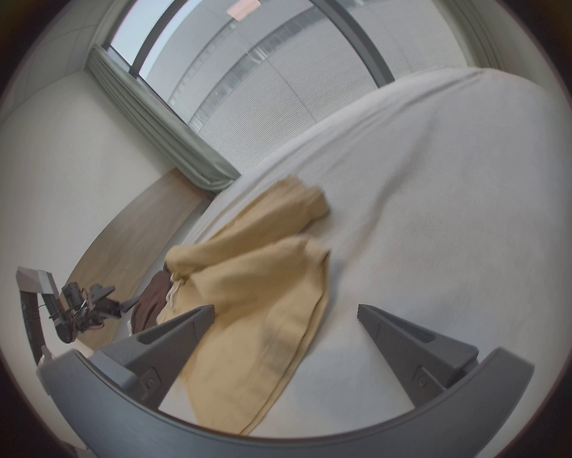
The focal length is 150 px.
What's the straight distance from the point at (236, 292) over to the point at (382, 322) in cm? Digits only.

13.2

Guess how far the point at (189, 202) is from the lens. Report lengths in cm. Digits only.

113.7

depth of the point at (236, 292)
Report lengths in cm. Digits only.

14.8

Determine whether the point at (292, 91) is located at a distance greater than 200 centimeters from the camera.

No.

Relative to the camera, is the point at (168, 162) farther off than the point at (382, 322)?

Yes.

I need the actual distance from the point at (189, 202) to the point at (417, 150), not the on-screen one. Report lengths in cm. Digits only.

138.8

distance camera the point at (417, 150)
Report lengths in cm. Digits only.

14.2

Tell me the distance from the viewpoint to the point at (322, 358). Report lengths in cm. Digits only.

8.4

